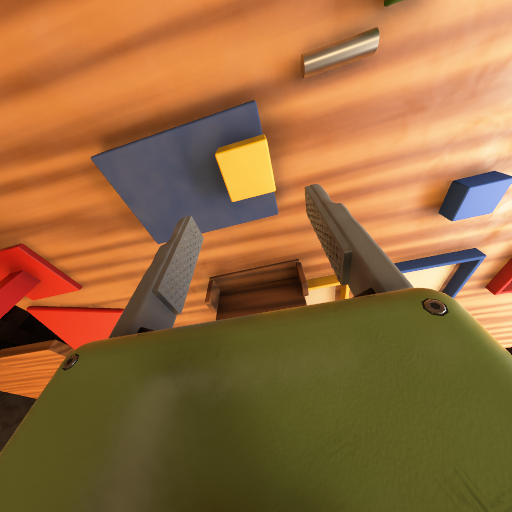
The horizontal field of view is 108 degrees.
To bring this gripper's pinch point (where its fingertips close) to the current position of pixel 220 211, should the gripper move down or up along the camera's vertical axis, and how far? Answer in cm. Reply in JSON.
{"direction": "up", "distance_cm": 2.4}

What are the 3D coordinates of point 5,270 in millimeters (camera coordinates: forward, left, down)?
(308, 417, 24)

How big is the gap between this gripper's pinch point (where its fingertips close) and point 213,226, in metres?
0.123

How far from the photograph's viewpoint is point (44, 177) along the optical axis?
0.736ft

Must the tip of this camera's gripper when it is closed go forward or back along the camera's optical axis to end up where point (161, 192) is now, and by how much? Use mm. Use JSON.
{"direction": "forward", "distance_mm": 77}

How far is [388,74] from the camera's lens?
175 millimetres

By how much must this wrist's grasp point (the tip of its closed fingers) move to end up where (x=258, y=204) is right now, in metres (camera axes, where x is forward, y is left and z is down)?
(0.092, -0.008, -0.032)

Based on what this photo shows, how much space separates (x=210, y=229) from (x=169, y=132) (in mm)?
115

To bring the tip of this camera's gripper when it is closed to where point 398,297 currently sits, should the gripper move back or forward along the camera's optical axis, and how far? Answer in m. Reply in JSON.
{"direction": "back", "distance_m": 0.098}

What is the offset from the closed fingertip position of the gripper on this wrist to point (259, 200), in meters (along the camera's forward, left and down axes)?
(0.088, -0.009, -0.036)

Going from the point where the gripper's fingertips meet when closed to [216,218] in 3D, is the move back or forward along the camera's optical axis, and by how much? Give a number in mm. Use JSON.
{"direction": "forward", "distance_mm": 103}

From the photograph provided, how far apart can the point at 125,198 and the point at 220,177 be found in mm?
119

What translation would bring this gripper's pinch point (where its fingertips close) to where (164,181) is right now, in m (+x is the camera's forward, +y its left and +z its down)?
(0.069, 0.099, -0.051)

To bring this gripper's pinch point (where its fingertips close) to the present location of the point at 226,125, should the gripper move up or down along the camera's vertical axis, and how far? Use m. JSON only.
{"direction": "up", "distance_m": 0.092}

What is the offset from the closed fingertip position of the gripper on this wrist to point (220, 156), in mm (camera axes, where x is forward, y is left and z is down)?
(31, 28, -59)

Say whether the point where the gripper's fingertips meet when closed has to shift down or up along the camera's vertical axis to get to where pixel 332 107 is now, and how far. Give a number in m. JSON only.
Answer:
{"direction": "up", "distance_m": 0.119}

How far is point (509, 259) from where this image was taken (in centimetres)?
35.0

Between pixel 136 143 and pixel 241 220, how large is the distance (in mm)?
135

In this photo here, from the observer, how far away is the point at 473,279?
1.266 ft

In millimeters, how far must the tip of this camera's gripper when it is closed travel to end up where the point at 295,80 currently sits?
143
